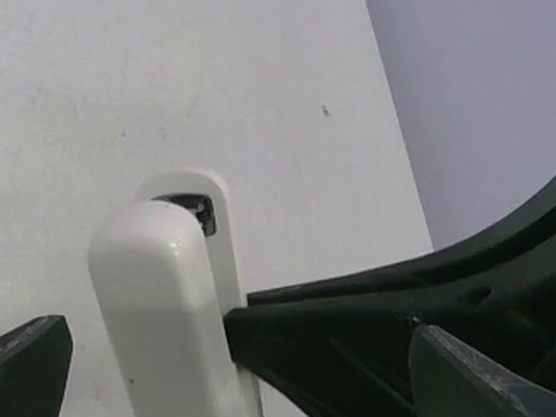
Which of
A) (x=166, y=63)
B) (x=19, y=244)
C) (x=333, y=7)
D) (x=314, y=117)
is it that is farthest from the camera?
(x=333, y=7)

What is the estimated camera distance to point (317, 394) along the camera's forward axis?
20.3 centimetres

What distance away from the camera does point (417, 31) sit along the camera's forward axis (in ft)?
2.682

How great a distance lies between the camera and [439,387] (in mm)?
124

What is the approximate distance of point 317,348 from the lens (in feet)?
0.652

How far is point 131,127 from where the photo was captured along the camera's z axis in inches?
16.11

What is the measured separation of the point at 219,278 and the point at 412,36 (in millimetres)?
683

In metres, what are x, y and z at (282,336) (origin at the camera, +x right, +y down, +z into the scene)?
(0.001, 0.039, 0.200)

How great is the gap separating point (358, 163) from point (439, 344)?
0.548 m

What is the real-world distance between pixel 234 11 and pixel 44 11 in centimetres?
20.5

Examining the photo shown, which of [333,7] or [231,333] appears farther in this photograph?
[333,7]

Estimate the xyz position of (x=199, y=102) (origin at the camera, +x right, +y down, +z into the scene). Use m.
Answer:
(-0.056, -0.074, 0.475)

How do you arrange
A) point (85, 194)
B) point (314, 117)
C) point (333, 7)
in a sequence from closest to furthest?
1. point (85, 194)
2. point (314, 117)
3. point (333, 7)

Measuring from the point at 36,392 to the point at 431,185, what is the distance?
72.2 centimetres

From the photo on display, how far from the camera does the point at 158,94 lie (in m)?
0.440

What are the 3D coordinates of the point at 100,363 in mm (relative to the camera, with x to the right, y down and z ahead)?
(-91, 80, 335)

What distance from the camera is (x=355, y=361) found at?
0.197 metres

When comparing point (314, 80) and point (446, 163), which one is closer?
point (314, 80)

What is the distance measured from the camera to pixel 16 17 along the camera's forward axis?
359mm

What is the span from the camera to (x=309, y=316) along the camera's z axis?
0.645ft

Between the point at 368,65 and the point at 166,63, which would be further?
the point at 368,65

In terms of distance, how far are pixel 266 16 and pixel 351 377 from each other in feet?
1.488

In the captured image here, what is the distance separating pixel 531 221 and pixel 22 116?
0.257 m
